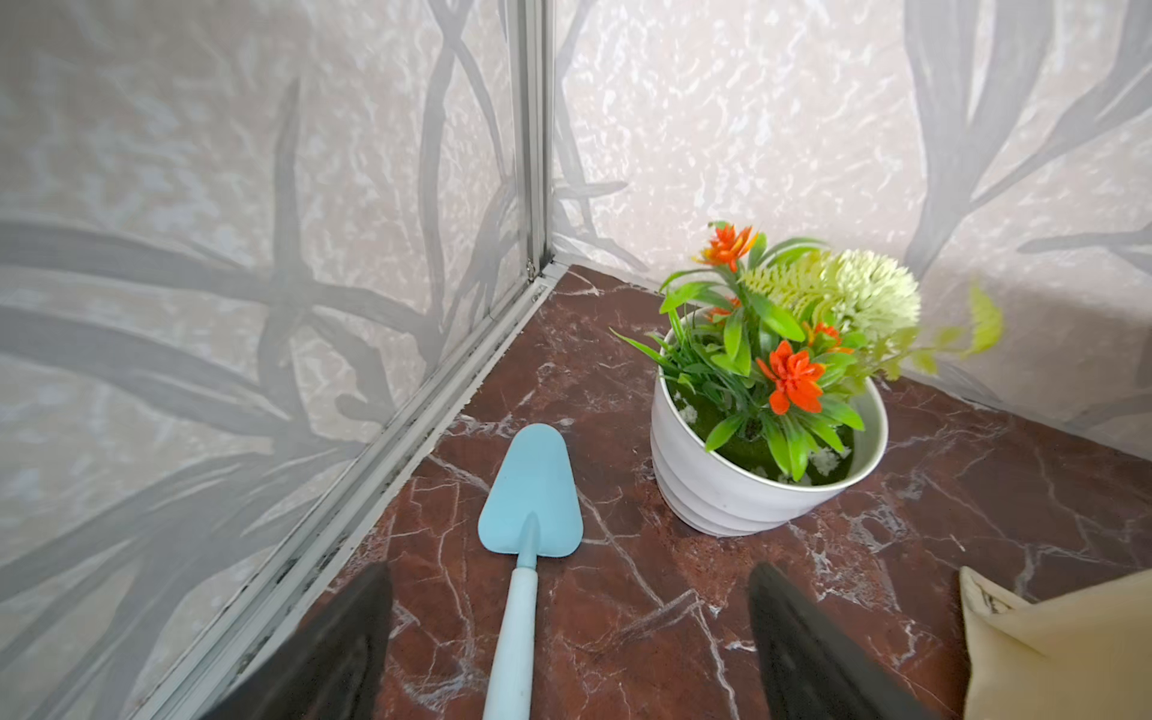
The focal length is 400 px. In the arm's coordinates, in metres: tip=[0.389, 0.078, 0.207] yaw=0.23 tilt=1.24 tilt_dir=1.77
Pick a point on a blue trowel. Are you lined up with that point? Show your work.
Blue trowel: at (530, 498)
Spot straight below the gripper: (548, 698)
Offset right in the image: about -0.018 m
Offset up in the image: about 0.106 m
Image right, in the arm's axes = (cos(yaw), sin(yaw)) = (cos(0.23), sin(0.23)) = (0.974, 0.228)
Image up, in the arm's axes = (-sin(yaw), cos(yaw)) = (-0.228, 0.974)
Move = offset right * image right + offset up * image up = -0.018 * (0.974, 0.228) + 0.106 * (-0.228, 0.974) = (-0.042, 0.099) m
New position = tip + move = (0.389, 0.078) + (-0.042, 0.099) = (0.347, 0.177) m
Distance to move = sqrt((-0.042)^2 + 0.099^2) = 0.108 m
Lined up (within 0.02 m)? 0.108 >= 0.02, so no
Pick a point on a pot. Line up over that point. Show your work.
Pot: at (735, 491)
Spot straight below the gripper: (548, 698)
Offset right in the image: about 0.093 m
Offset up in the image: about 0.071 m
Image right, in the arm's axes = (cos(yaw), sin(yaw)) = (cos(0.23), sin(0.23)) = (0.974, 0.228)
Image up, in the arm's axes = (-sin(yaw), cos(yaw)) = (-0.228, 0.974)
Move = offset right * image right + offset up * image up = 0.093 * (0.974, 0.228) + 0.071 * (-0.228, 0.974) = (0.074, 0.090) m
New position = tip + move = (0.389, 0.078) + (0.074, 0.090) = (0.463, 0.168) m
Distance to move = sqrt(0.074^2 + 0.090^2) = 0.117 m
Lined up to begin with (within 0.02 m)? 0.117 >= 0.02, so no
